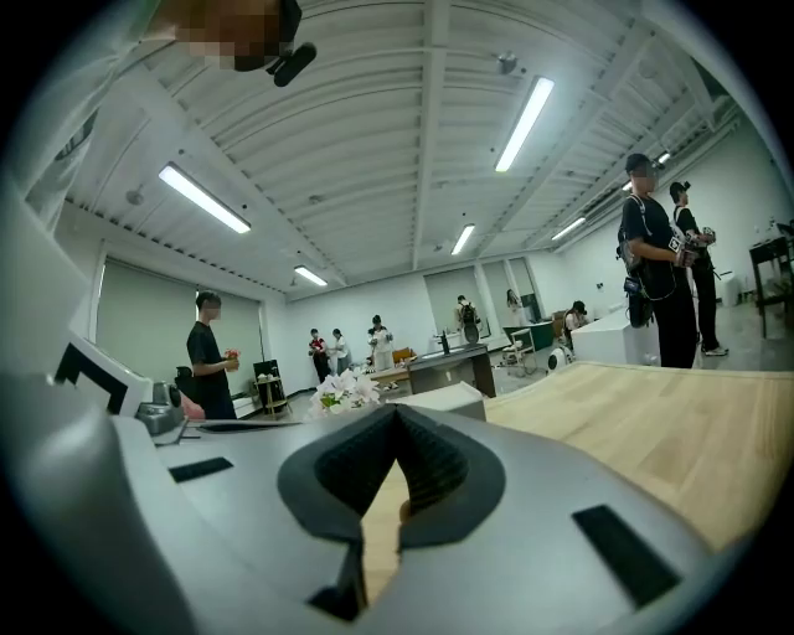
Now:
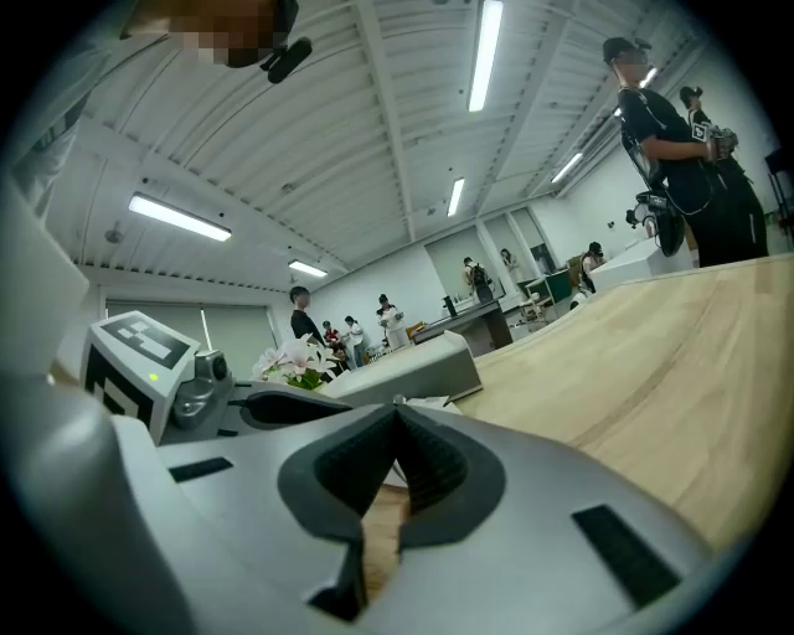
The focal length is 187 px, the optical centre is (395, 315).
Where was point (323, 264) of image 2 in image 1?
[325, 274]
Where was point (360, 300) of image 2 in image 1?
[352, 315]
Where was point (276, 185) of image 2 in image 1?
[304, 193]
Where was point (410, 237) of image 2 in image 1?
[412, 266]
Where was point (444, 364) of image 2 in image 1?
[467, 407]
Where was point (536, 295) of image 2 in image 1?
[519, 343]
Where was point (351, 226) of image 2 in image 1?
[361, 245]
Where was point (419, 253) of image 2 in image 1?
[417, 282]
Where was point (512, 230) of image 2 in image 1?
[507, 276]
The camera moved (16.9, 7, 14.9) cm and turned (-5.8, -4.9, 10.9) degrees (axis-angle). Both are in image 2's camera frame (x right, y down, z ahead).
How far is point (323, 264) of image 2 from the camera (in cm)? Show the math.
Match in image 1: (325, 274)
Lens distortion: small
Without the rotation = (325, 274) rotated by (5.8, 4.9, -10.9) degrees = (333, 268)
Disparity in x = 333 - 323 = 10 px
Pixels from centre = 333 - 395 = -62 px
Depth = (focal length * move right - pixels from centre * move ahead) / disparity = (187 * 16.9 - (-62) * 14.9) / 10 = (3160.3 - (-923.8)) / 10 = 4084.1 / 10 = 408.4 cm
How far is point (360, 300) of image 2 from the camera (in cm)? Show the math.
Match in image 1: (352, 315)
Lens distortion: small
Without the rotation = (352, 315) rotated by (5.8, 4.9, -10.9) degrees = (367, 303)
Disparity in x = 367 - 360 = 7 px, too small to triangulate
Depth by eye ≈ 454.9 cm
